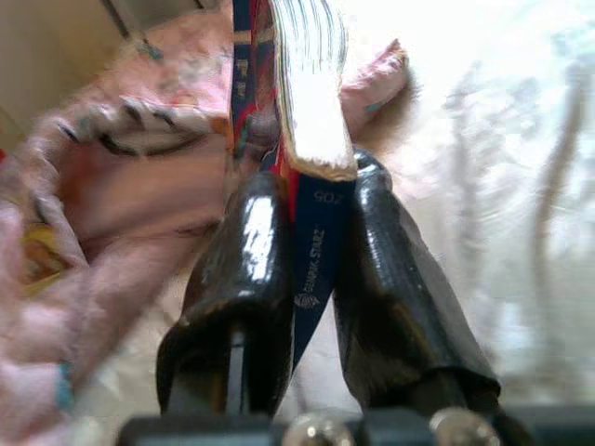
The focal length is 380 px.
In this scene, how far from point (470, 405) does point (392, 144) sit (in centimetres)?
32.7

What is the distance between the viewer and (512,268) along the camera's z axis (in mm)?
227

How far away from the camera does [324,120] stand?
70 millimetres

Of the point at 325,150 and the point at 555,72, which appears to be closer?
the point at 325,150

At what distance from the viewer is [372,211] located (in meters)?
0.067

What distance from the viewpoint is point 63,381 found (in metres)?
0.241

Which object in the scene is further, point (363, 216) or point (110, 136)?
point (110, 136)

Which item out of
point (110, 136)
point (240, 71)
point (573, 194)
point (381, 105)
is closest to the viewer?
point (240, 71)

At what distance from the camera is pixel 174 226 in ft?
1.065

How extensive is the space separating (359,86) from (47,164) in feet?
0.949

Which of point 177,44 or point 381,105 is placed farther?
point 177,44

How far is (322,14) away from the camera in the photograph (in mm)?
92

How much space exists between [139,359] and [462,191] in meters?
0.262

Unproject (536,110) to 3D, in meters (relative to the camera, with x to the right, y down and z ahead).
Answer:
(0.221, -0.100, 0.338)

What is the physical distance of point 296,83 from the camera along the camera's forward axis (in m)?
0.076

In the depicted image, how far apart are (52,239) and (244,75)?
20.5 centimetres

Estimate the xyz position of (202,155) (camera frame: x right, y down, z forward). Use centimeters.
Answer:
(-8.0, -5.5, 32.4)

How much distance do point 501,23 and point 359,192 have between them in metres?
0.570

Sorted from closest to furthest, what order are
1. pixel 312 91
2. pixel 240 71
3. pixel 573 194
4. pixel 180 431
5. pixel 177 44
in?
pixel 180 431 < pixel 312 91 < pixel 240 71 < pixel 573 194 < pixel 177 44

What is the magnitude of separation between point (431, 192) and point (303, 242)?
0.831 feet

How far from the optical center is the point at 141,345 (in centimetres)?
25.9

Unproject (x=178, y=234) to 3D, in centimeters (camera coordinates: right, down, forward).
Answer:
(-10.1, 1.4, 32.7)

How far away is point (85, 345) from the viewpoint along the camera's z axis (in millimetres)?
260
